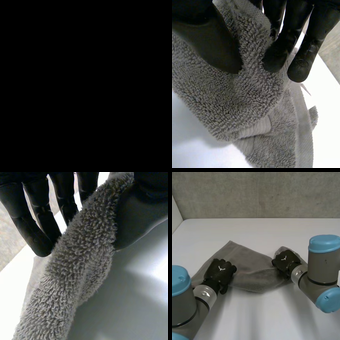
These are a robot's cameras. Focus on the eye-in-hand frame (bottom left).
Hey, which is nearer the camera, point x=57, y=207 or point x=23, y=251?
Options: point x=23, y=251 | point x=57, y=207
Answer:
point x=23, y=251
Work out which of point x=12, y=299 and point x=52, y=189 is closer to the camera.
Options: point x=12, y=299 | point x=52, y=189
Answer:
point x=12, y=299
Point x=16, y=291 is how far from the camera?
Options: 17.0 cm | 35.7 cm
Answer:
35.7 cm
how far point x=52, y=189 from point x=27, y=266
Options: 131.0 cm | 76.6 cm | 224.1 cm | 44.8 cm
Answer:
44.8 cm
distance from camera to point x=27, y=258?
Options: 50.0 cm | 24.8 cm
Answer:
50.0 cm
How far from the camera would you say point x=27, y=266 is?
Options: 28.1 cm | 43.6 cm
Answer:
43.6 cm
